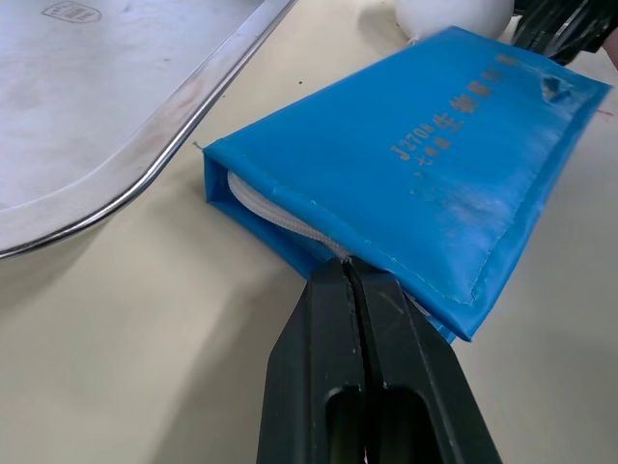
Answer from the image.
| the spot at pixel <531, 192> vs the spot at pixel <449, 33> closest | The spot at pixel <531, 192>. |
| distance camera to the spot at pixel <477, 215> | 106 mm. |
| depth of the spot at pixel <248, 135> | 108 mm. |
| Euclidean distance the spot at pixel <477, 215> to the spot at pixel <248, 135> | 69 mm. |
